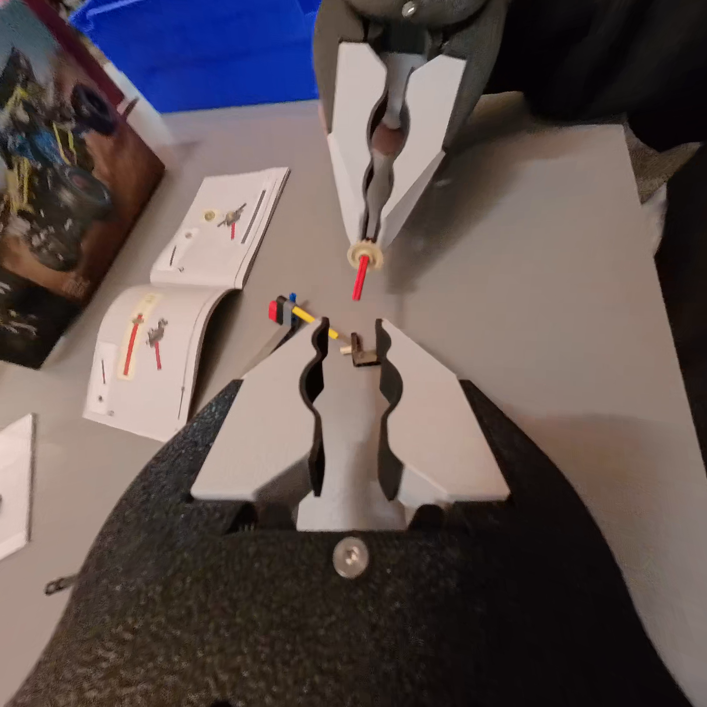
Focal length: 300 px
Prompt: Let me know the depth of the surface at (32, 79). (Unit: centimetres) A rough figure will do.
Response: 24cm

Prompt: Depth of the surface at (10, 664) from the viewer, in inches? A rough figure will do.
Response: 7in

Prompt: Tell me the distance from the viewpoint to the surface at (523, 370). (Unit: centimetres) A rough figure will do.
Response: 17cm

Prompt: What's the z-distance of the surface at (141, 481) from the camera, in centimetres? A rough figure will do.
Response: 7cm

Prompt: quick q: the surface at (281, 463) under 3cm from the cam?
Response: No

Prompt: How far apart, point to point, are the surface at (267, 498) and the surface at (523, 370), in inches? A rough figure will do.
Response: 6in

